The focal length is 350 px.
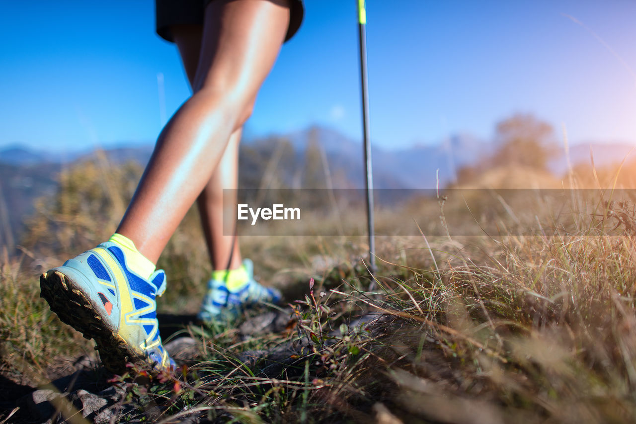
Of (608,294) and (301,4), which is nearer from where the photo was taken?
(608,294)

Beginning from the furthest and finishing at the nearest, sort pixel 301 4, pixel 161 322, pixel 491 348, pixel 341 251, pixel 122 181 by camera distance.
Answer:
pixel 122 181 → pixel 341 251 → pixel 161 322 → pixel 301 4 → pixel 491 348

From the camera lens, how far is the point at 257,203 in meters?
3.97

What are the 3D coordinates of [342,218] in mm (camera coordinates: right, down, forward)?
(302, 81, 4449)

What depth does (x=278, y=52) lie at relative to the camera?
1265mm

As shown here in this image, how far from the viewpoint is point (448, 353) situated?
0.64m

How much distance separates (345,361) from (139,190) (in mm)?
690

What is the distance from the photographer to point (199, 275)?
7.29 ft

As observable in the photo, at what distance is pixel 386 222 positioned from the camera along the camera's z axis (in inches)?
148

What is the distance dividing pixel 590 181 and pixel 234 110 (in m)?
1.63

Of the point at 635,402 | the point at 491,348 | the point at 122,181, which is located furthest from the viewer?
the point at 122,181

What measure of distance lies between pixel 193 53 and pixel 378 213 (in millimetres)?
3089

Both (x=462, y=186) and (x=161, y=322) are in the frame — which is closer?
(x=161, y=322)

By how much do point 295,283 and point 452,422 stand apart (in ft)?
4.41

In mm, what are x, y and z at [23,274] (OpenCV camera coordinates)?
(-1216, 259, 1465)

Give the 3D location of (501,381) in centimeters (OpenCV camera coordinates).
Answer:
(29, 27, 55)

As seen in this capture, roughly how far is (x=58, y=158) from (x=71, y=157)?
0.87 feet

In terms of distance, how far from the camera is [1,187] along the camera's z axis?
368 cm

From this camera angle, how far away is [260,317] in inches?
57.6

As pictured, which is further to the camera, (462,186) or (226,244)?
(462,186)

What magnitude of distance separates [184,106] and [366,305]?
816 mm

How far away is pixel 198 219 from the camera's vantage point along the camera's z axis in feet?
10.8

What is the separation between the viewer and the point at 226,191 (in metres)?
1.61
